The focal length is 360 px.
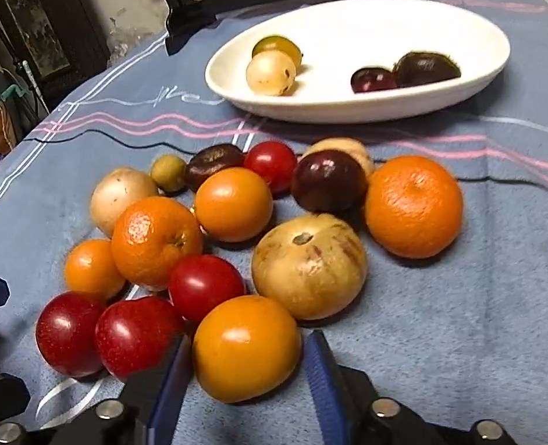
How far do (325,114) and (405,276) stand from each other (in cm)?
10.6

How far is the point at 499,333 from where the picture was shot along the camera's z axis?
4.42 inches

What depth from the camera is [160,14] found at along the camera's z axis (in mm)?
1258

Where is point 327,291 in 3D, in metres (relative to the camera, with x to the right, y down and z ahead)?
(0.019, 0.024, 0.125)

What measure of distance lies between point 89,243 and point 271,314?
11.4 cm

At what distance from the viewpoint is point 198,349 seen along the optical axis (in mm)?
116

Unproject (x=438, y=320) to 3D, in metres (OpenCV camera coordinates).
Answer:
(0.065, 0.037, 0.126)

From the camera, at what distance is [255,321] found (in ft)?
0.38

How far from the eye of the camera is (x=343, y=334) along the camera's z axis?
0.14m

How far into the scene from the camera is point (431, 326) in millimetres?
125

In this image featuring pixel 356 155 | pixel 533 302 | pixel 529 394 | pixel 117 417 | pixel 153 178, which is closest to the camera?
pixel 117 417

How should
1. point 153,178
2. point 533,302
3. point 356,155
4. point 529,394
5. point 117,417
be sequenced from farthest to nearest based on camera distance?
1. point 153,178
2. point 356,155
3. point 533,302
4. point 529,394
5. point 117,417

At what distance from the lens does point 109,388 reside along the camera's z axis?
0.14 meters

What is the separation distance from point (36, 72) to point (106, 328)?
1957 mm

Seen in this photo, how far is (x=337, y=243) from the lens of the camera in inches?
5.11

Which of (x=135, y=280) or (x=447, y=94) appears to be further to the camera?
(x=447, y=94)

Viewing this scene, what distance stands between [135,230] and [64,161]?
0.760ft

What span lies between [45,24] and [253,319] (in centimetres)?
176.8

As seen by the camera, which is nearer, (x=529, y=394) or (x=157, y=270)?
(x=529, y=394)

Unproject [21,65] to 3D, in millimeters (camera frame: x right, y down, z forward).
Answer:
(-1320, -879, 1424)

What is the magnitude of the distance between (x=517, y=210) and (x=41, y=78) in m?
2.01

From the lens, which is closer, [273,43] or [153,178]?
[153,178]

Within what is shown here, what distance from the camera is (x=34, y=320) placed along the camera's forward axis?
182 millimetres
